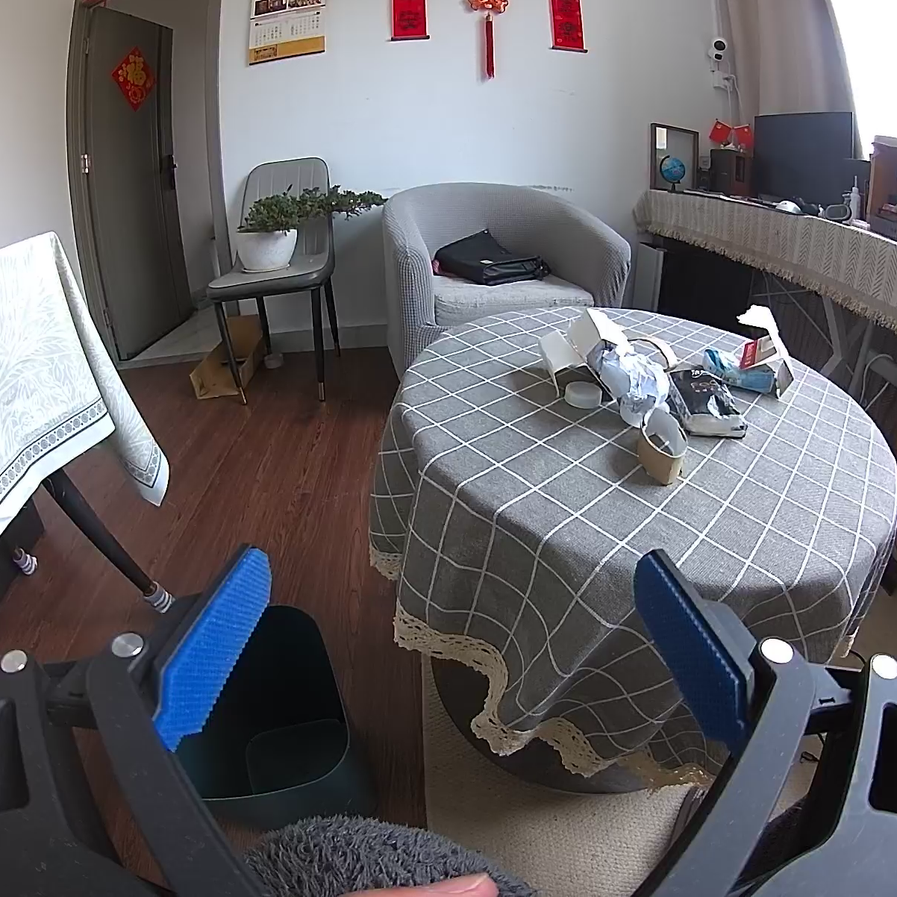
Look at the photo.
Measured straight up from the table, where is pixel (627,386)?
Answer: 3.6 cm
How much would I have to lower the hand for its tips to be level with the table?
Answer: 7.8 cm
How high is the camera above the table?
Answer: 17.4 cm
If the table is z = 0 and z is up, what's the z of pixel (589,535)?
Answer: 0.0 cm
